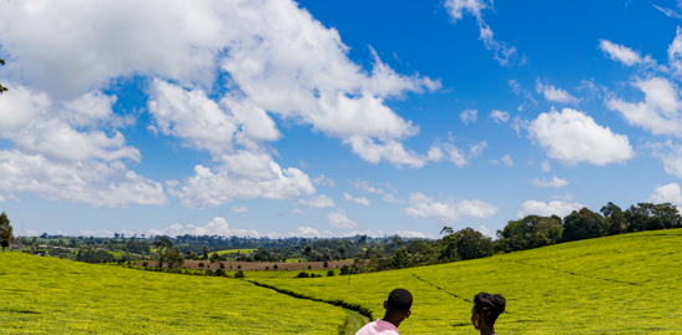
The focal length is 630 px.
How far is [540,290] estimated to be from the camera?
56.6 m

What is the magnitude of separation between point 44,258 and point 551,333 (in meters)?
57.6

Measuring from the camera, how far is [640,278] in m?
60.2

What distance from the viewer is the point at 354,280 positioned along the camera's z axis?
2979 inches

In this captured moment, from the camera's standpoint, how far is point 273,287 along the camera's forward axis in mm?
70839

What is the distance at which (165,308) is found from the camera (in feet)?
140

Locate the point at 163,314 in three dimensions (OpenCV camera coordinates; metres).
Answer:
(-10.73, 8.83, 38.58)

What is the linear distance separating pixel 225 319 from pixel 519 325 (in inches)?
656

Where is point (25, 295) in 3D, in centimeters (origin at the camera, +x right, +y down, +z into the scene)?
(-2153, 869, 4320)

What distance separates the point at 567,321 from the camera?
120 feet

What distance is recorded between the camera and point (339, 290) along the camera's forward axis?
63442mm

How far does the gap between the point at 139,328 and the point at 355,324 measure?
1643cm

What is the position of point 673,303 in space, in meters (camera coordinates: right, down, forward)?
(23.01, 9.30, 44.84)

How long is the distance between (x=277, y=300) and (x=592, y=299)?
24.6 m

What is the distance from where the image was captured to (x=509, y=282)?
208ft

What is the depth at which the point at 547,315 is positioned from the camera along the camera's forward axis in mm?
41187
